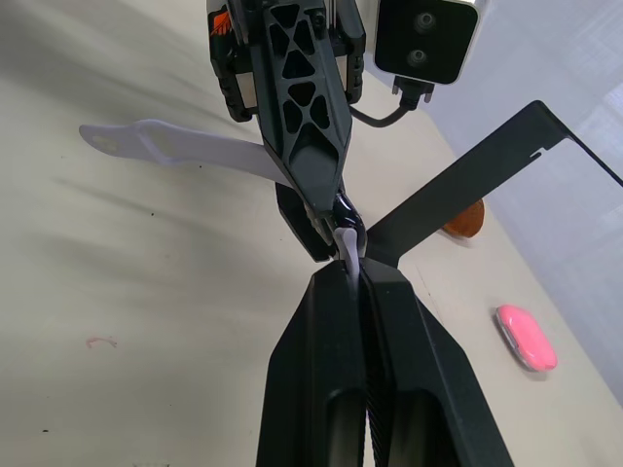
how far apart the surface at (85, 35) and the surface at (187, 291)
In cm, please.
About 22.6 cm
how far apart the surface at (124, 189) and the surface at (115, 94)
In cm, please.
About 9.1 cm
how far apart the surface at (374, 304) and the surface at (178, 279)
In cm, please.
About 16.4 cm
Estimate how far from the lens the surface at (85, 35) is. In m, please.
About 0.291 m
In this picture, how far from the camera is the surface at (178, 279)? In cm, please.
About 21.2 cm
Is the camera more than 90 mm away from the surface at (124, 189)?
Yep
